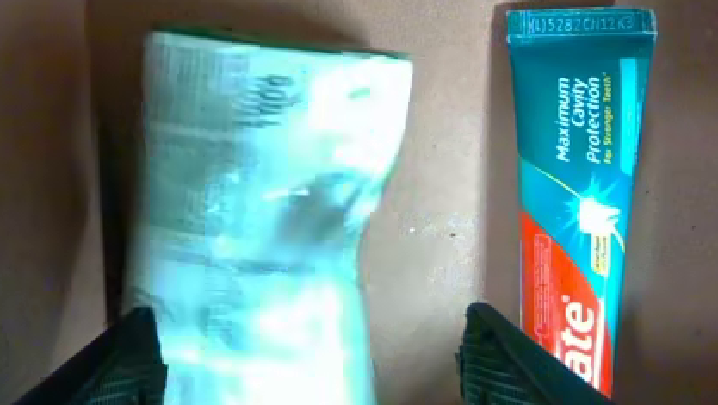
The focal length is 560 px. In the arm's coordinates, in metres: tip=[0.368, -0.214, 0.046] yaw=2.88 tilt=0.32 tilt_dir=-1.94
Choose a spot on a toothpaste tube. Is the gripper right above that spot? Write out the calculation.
Toothpaste tube: pixel (581, 49)
Where the gripper would land: (308, 285)
Offset right in the image ≈ 0.065 m
Offset up in the image ≈ 0.050 m
Image right, in the arm's axes = (cos(yaw), sin(yaw)) = (cos(2.88), sin(2.88)) = (-0.966, 0.259)
Image up, in the arm's axes = (-sin(yaw), cos(yaw)) = (-0.259, -0.966)
Move = offset right * image right + offset up * image up = 0.065 * (-0.966, 0.259) + 0.050 * (-0.259, -0.966) = (-0.076, -0.031) m
New position = tip + move = (0.368, -0.214) + (-0.076, -0.031) = (0.292, -0.245) m
Length of the move = sqrt((-0.076)^2 + (-0.031)^2) = 0.082 m
Lined up (within 0.02 m)? 0.082 >= 0.02, so no
